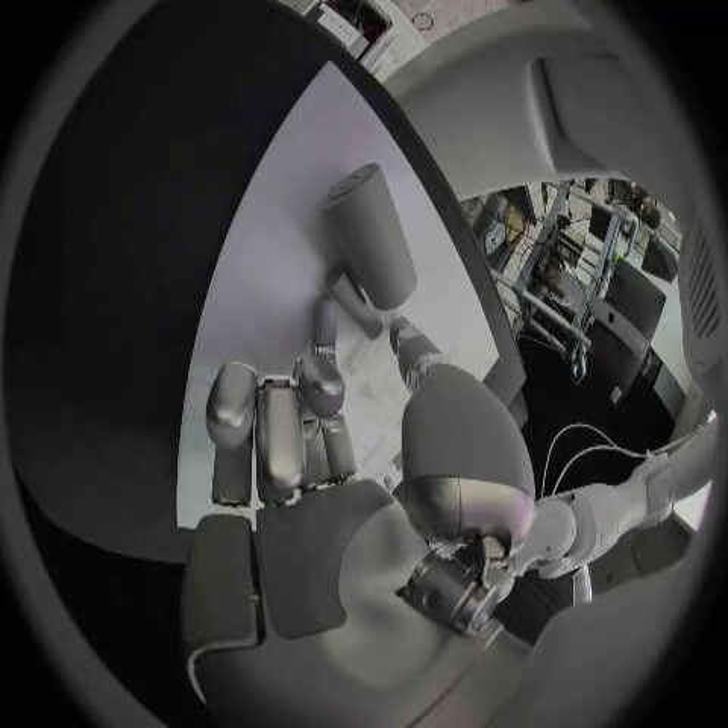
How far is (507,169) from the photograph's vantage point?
18.6cm

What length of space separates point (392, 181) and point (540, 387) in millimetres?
2945

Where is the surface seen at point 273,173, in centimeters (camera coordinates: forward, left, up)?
(7.9, 4.2, 7.5)

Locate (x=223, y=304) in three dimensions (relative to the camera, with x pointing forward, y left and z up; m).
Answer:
(0.099, 0.076, 0.027)

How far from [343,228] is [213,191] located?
2.71 inches

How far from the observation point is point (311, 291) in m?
0.119

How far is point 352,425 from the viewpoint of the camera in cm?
19.9

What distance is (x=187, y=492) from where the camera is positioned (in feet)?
0.474

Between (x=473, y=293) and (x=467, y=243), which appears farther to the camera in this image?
(x=473, y=293)

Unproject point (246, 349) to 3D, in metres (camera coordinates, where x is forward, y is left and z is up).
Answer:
(0.118, 0.071, 0.007)

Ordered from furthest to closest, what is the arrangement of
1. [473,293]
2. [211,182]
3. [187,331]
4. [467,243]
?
[473,293] > [467,243] > [187,331] > [211,182]

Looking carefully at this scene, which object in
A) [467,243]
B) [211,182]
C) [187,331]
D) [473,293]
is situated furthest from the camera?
[473,293]

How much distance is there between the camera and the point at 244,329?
112 mm

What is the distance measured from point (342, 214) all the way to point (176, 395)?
0.463 feet

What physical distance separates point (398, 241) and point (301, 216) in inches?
2.08

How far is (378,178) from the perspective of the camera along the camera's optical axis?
0.076 metres

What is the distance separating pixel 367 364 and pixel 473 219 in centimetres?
132.5

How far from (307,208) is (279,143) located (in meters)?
0.032

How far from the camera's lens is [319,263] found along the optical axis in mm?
113

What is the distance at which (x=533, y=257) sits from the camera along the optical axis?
791 millimetres

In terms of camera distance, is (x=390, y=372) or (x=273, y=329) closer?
(x=273, y=329)

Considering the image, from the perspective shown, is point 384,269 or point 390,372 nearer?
point 384,269

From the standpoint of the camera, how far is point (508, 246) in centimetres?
108.2
